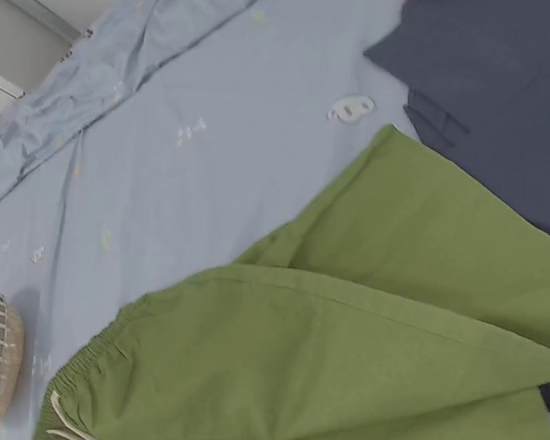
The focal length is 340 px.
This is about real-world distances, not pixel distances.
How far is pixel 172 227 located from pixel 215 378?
0.215m

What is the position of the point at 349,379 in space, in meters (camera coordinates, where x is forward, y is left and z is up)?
(0.226, -0.055, -0.106)

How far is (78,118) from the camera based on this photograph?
0.688m

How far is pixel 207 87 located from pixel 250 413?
455 millimetres

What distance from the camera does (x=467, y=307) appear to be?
23.5 cm

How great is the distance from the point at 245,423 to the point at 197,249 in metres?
0.203

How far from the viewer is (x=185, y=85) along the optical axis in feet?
1.811

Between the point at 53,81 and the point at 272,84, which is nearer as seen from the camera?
the point at 272,84

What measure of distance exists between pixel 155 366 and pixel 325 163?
0.259 m

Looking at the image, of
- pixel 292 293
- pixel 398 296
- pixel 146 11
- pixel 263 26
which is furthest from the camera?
pixel 146 11

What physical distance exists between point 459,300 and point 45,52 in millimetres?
1725

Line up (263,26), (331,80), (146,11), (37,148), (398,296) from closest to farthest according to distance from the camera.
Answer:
(398,296), (331,80), (263,26), (146,11), (37,148)

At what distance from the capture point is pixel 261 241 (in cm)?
33.0

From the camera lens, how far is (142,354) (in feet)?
0.983

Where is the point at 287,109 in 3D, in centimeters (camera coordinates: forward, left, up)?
(41.8, -1.7, 12.9)

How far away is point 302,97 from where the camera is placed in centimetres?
41.5

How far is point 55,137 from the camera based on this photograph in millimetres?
725

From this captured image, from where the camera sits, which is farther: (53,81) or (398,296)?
(53,81)

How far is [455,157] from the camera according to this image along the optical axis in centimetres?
29.9

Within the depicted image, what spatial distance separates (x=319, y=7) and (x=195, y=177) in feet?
0.997

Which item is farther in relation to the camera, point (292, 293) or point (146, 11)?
point (146, 11)

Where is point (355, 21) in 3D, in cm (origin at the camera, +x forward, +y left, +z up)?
(43.5, -10.9, 25.2)

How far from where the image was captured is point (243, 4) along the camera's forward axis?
0.570 metres
